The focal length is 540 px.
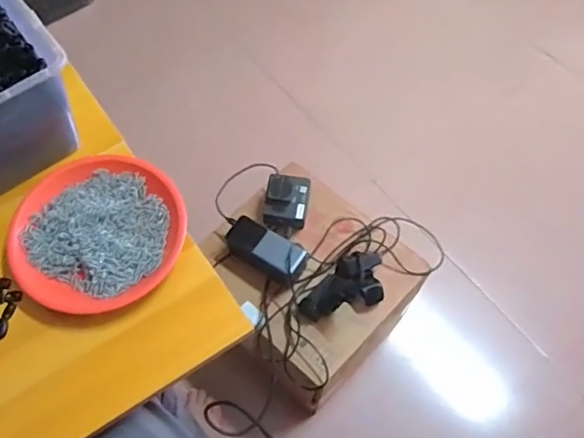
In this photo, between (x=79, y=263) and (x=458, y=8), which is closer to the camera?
(x=79, y=263)

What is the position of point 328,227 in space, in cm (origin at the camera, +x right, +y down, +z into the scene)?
(5.9, 1.7, 92.5)

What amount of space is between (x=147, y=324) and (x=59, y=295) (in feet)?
0.34

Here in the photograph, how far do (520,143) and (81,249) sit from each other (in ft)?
3.54

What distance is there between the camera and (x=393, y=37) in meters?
1.49

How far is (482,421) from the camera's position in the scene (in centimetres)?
109.0

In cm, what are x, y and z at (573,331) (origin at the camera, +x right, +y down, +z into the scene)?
(53.4, 21.8, 106.6)

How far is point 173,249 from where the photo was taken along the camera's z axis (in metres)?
0.57

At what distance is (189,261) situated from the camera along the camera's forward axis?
22.53 inches

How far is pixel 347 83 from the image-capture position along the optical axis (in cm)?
144.2

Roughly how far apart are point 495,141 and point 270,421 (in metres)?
0.84

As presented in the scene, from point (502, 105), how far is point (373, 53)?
0.34 m

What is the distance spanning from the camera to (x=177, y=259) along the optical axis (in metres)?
0.57

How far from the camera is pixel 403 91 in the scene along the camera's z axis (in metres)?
1.41

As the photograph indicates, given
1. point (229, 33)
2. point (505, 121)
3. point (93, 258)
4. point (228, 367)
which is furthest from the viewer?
point (229, 33)

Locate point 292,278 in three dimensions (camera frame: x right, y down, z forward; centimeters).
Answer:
(-0.2, 9.7, 85.6)

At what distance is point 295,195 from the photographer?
2.931 ft

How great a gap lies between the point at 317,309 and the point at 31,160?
1.488 ft

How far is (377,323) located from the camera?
849 mm

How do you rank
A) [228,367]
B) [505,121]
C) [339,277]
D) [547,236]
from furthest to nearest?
[505,121] → [547,236] → [228,367] → [339,277]

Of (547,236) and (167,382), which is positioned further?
(547,236)

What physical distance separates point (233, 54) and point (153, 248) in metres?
1.06

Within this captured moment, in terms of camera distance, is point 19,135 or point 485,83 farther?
point 485,83
